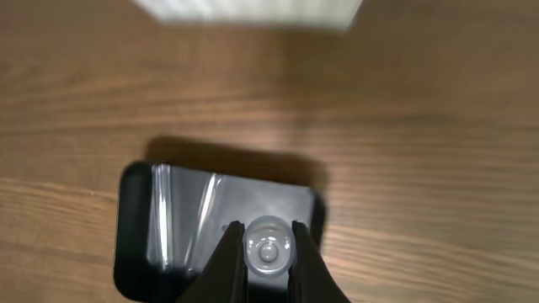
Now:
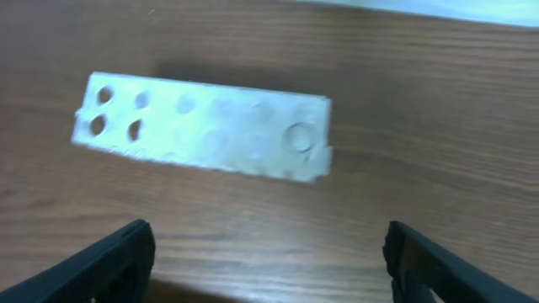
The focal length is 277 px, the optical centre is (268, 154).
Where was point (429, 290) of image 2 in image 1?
on the gripper
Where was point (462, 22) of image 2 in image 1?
out of view
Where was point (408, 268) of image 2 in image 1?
on the gripper
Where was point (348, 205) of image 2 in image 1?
[382, 54]
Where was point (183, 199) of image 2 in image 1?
[209, 63]
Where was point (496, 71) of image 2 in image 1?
out of view
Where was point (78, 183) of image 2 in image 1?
[99, 57]
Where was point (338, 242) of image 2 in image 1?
[372, 93]
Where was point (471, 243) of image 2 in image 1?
[510, 83]
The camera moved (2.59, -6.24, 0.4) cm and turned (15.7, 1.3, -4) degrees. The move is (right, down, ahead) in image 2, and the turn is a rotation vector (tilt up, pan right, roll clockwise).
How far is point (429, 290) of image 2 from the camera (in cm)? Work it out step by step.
Same point in image 1: it moves with the camera, so can't triangulate
Depth ≈ 7.3 cm
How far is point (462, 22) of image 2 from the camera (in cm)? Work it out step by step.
Same point in image 1: out of view, so can't triangulate
Depth ≈ 29.1 cm
